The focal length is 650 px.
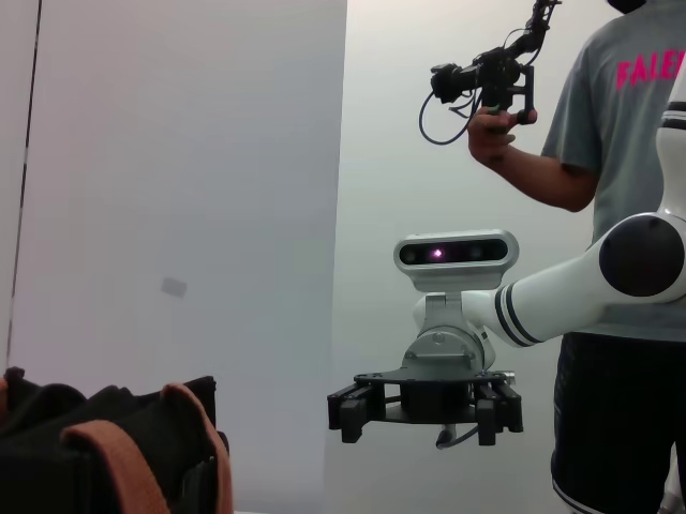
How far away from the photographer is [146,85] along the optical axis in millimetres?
934

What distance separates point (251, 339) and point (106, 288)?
21.0 centimetres

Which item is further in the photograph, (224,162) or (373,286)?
(373,286)

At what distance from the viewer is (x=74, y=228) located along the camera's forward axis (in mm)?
910

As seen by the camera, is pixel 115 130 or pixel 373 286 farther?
pixel 373 286

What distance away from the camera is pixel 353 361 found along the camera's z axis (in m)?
1.841

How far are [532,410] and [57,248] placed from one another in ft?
4.896

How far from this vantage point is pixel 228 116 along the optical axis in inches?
36.08

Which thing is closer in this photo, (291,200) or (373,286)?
(291,200)

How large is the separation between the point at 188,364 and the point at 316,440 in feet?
0.652

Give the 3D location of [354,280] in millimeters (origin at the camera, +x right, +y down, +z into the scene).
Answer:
(53, 58, 1876)

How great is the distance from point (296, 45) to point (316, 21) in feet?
0.145

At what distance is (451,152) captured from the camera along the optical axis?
1916 mm

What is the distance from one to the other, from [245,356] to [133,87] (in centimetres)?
41.5

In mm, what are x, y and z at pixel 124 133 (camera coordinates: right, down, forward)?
(-298, -179, 929)

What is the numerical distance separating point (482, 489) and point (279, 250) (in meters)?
1.340

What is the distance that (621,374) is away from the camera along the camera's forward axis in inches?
39.64

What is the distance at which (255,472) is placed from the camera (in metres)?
0.857

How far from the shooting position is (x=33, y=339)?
0.880 meters

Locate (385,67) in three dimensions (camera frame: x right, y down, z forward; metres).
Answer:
(0.147, -0.575, 1.959)

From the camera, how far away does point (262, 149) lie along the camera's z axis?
0.907m
